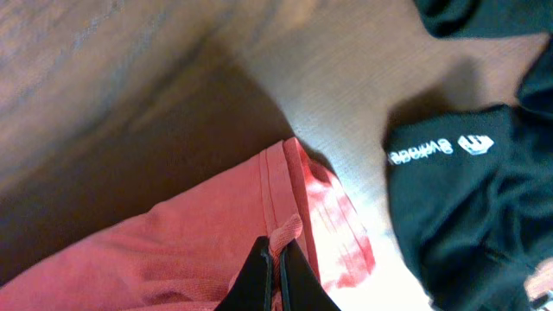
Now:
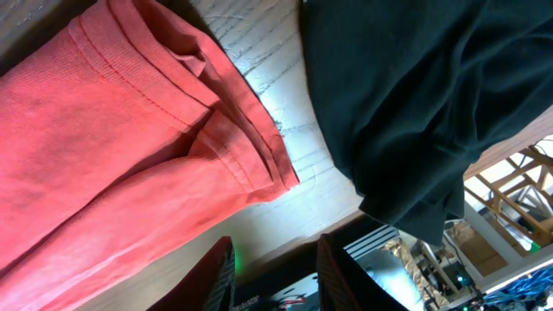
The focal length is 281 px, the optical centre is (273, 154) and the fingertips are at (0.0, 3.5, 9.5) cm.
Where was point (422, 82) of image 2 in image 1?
[469, 209]
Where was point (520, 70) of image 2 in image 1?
[548, 202]
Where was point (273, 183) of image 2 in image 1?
[361, 272]
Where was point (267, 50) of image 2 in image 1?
[366, 186]
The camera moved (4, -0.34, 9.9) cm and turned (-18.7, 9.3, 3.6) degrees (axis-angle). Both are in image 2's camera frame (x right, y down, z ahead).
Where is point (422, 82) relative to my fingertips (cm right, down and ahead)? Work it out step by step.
Same point in image 1: (469, 209)
Lens distortion: small
Corrected for the turn = (469, 209) rotated by (18.7, -9.3, -3.6) degrees = (407, 106)
Disparity in y = 106 − 82 = 24 px
Pixels from centre = 106 − 154 = -48 px
Depth = (focal length × move down − pixels from centre × move ahead) / disparity = (281 × (-0.34) − (-48) × 9.9) / 24 = (-95.54 − (-475.2)) / 24 = 379.66 / 24 = 15.8 cm
Right of the camera = (x − centre x) × depth / focal length = (422 − 273) × 15.8 / 281 = 8.4 cm
Down from the camera = (y − centre y) × depth / focal length = (82 − 154) × 15.8 / 281 = -4.0 cm
Offset = (right, down, depth) − fingertips = (8.4, -4.0, 15.8) − (0.0, 3.5, 9.5) = (8.4, -7.5, 6.3) cm
Between the fingers? no
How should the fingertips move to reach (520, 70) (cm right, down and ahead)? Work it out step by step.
Same point in image 1: (548, 202)
Lens distortion: small
Corrected for the turn = (548, 202) rotated by (18.7, -9.3, -3.6) degrees = (471, 95)
Disparity in x = 471 − 520 = -49 px
Pixels from centre = 471 − 273 = 198 px
Depth = (focal length × move right − pixels from centre × move ahead) / disparity = (281 × 4 − 198 × 9.9) / (-49) = (1124 − 1960.2) / (-49) = -836.2 / (-49) = 17.1 cm
Right of the camera ≈ 15.2 cm
Down from the camera ≈ -5.2 cm
Offset = (right, down, depth) − fingertips = (15.2, -5.2, 17.1) − (0.0, 3.5, 9.5) = (15.2, -8.7, 7.6) cm
Between the fingers? no
